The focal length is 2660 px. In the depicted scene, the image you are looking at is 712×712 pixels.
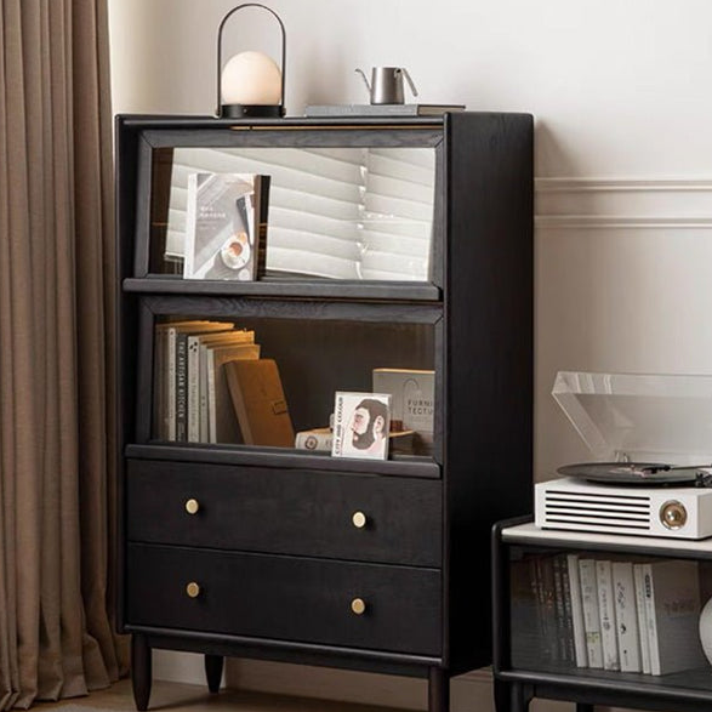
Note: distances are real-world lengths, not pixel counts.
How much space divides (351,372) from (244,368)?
0.32m

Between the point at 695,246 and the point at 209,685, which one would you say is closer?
the point at 695,246

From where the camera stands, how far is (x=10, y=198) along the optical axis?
6.41 meters

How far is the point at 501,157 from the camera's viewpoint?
5885mm

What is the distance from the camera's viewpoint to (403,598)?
5741 millimetres

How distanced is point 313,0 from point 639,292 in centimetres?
125

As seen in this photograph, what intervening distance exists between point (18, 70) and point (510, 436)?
58.9 inches

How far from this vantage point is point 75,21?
6.77m

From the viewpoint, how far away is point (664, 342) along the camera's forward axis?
19.4 ft

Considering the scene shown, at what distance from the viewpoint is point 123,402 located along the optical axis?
6.32 metres

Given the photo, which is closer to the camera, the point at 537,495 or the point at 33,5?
the point at 537,495

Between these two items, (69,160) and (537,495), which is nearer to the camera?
(537,495)

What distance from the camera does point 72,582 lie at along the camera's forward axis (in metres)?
6.73

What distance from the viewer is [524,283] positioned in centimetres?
607

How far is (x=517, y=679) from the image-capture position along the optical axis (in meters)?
5.52

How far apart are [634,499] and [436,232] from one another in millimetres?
746

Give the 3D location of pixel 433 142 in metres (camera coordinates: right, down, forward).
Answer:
(0.16, -0.45, 5.62)

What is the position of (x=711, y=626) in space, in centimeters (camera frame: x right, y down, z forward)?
(69, 53, 518)

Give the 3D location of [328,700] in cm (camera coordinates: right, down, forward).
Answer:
(-7, 86, 667)

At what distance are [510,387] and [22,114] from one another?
138 centimetres

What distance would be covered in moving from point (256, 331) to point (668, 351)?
95 cm
